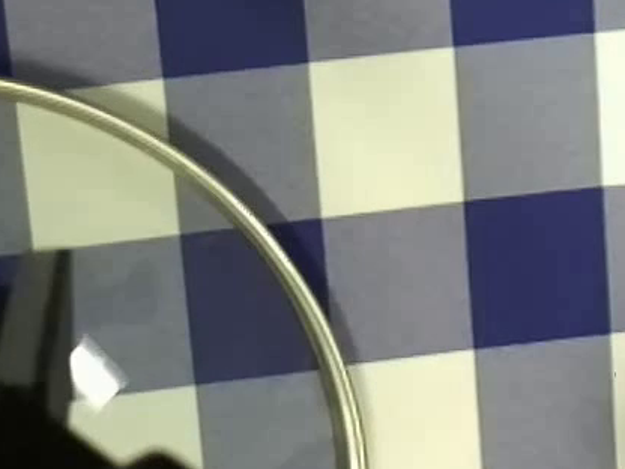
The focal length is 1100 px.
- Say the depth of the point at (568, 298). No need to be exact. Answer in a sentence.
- The distance between the lens and the point at (568, 298) is 33 centimetres.
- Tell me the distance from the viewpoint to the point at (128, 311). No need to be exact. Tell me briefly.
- The point at (128, 311) sits 30 centimetres from the camera.
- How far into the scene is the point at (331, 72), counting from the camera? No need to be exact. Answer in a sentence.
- The camera sees the point at (331, 72) at a depth of 30 centimetres.
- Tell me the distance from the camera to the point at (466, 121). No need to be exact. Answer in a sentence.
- By my estimate, the point at (466, 121) is 31 centimetres from the camera.
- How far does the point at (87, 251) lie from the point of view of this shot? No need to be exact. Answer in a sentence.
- The z-distance from the camera to the point at (87, 251) is 30 centimetres.
